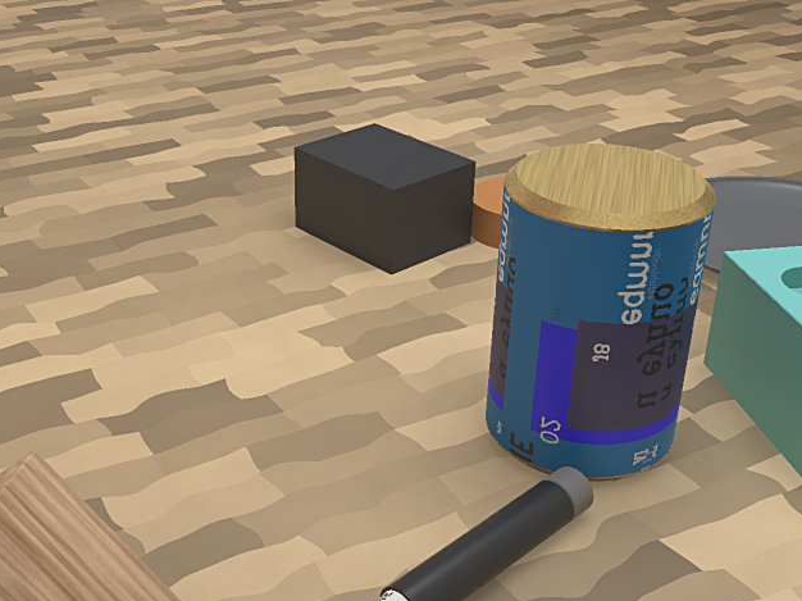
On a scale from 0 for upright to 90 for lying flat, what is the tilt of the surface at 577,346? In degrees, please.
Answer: 0 degrees
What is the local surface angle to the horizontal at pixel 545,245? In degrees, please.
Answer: 90 degrees
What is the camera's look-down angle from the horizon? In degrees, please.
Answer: 28 degrees
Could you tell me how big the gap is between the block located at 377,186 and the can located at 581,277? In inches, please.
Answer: 4.6in
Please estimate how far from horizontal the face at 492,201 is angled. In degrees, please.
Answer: 0 degrees
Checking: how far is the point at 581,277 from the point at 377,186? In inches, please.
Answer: 7.7in
